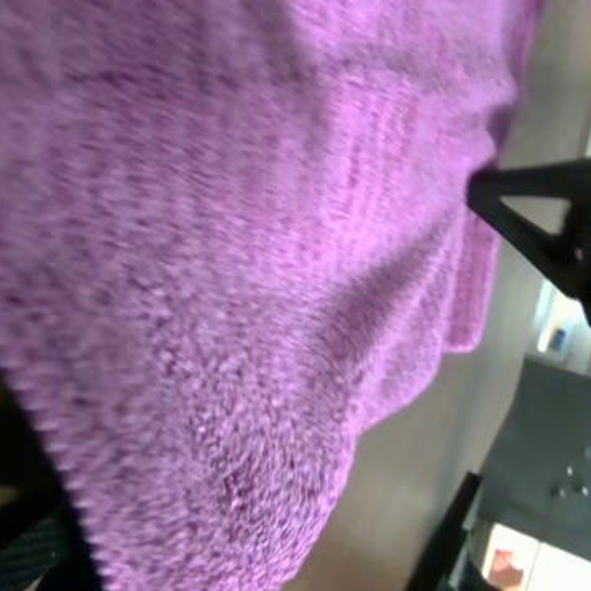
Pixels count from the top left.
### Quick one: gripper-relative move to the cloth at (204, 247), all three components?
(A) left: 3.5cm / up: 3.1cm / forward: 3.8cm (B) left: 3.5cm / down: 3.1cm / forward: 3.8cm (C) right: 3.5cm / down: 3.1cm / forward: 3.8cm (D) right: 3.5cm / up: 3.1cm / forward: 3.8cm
A

